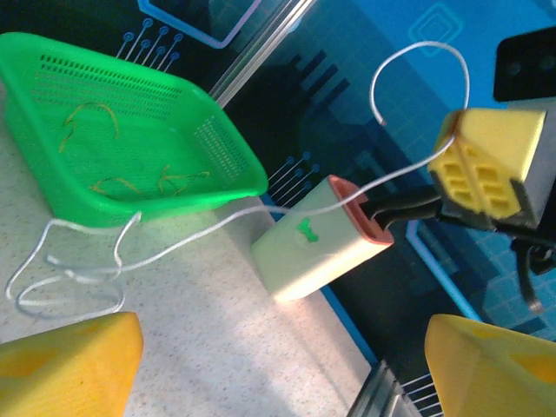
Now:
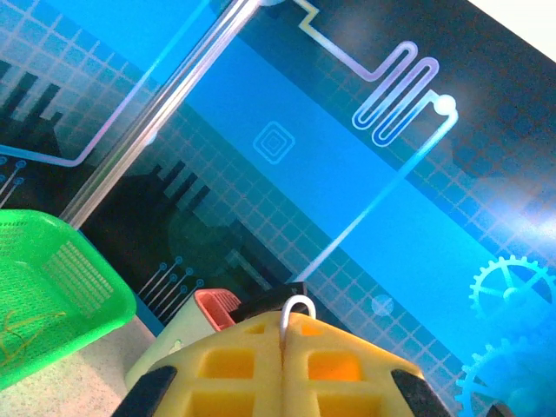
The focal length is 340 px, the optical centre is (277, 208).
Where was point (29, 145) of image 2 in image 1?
[187, 17]
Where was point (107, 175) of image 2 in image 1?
[248, 62]
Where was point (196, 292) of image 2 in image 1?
[330, 176]
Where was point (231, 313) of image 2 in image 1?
[361, 205]
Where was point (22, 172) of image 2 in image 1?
[178, 47]
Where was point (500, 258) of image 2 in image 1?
out of view
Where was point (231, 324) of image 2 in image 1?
[360, 214]
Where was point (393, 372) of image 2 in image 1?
on the gripper
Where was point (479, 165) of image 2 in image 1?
out of view
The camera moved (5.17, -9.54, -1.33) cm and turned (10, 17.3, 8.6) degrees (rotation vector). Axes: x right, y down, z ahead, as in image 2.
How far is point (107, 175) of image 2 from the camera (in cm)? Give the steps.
Same point in image 1: (248, 62)
Lens distortion: small
Corrected for the turn = (248, 62) rotated by (-10, -17.3, -8.6) degrees = (125, 133)
Disparity in y = 133 - 175 = -42 px
Pixels from centre = 133 - 208 = -75 px
Depth = (focal length * move down - pixels from centre * move ahead) / disparity = (340 * (-9.54) - (-75) * (-1.33)) / (-42) = (-3243.6 - 99.75) / (-42) = -3343.35 / (-42) = 79.6 cm
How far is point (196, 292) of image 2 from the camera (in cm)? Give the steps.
Same point in image 1: (330, 176)
Lens distortion: small
Corrected for the turn = (330, 176) rotated by (-10, -17.3, -8.6) degrees = (226, 236)
Disparity in y = 236 - 292 = -56 px
Pixels from centre = 236 - 208 = 28 px
Depth = (focal length * move down - pixels from centre * move ahead) / disparity = (340 * (-9.54) - 28 * (-1.33)) / (-56) = (-3243.6 - (-37.24)) / (-56) = -3206.36 / (-56) = 57.3 cm
